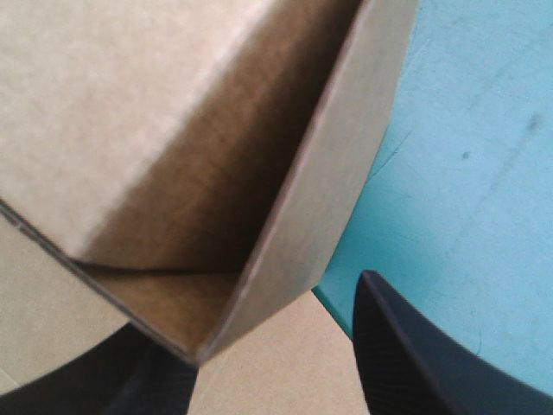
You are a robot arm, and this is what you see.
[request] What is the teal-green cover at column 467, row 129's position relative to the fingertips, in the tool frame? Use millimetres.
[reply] right by 103; up by 20; forward by 129
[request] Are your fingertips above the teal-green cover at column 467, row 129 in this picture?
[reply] no
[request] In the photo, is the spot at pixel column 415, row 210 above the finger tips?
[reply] yes
